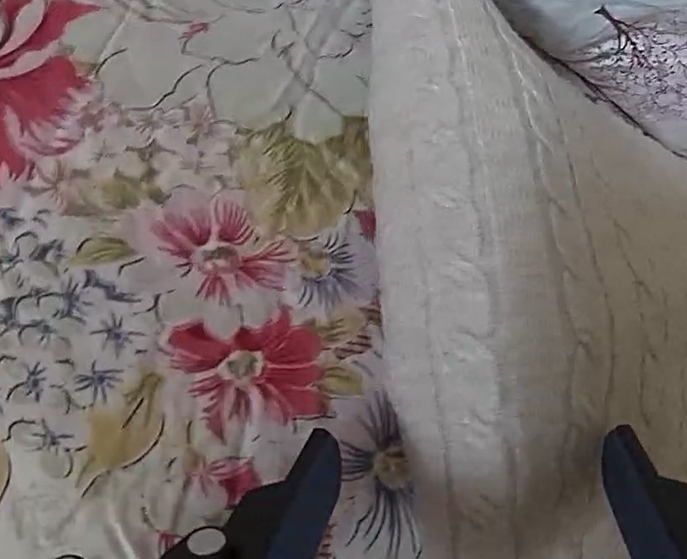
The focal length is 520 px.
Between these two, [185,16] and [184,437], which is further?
[185,16]

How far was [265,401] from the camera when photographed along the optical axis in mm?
134

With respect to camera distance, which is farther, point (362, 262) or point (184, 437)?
point (362, 262)

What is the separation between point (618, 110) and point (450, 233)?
1.038 feet

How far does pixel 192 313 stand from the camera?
13.2cm

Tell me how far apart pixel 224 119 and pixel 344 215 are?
0.165ft

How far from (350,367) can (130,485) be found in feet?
0.235

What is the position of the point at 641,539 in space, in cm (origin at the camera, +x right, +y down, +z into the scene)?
(5.3, 4.9, 7.6)

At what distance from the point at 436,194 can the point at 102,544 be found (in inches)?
4.52

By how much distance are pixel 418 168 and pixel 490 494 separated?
8.2cm

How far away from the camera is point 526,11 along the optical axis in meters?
0.252

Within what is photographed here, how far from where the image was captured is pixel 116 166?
0.134 meters

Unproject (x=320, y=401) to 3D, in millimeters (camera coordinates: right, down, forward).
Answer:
(-7, 33, 142)

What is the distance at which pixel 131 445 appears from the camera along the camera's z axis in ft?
0.362

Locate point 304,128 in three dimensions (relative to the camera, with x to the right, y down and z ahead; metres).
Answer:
(-0.015, -0.051, 0.173)

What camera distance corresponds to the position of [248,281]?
0.145 m

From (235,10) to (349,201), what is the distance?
0.286ft

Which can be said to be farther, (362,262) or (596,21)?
(596,21)

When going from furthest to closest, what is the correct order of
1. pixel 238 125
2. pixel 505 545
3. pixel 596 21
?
pixel 596 21, pixel 238 125, pixel 505 545

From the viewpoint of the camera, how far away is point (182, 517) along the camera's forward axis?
4.29 inches

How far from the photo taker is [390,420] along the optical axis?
14.9 cm

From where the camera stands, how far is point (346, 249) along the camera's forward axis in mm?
166

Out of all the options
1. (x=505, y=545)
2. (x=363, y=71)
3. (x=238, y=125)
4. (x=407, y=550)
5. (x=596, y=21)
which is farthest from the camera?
(x=596, y=21)
